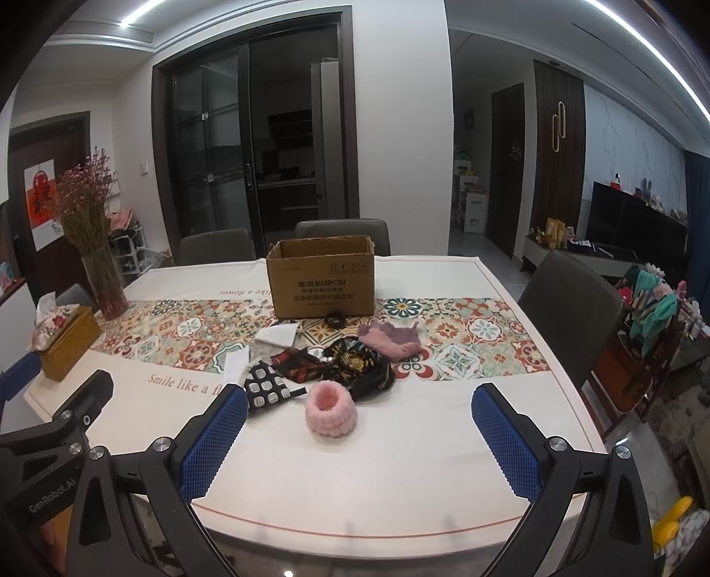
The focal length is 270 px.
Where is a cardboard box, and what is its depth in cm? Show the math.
Pixel: (316, 277)
Endpoints: (269, 279), (373, 275)
Span in pixels = sqrt((373 - 269)^2 + (279 - 275)^2) = 104 px
True span ≈ 22.7 cm
Distance from the camera = focal length * true span / span in pixels = 270 * 22.7 / 104 = 58.9 cm
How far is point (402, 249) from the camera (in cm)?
180.5
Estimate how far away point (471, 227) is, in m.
3.597
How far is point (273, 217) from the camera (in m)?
3.615
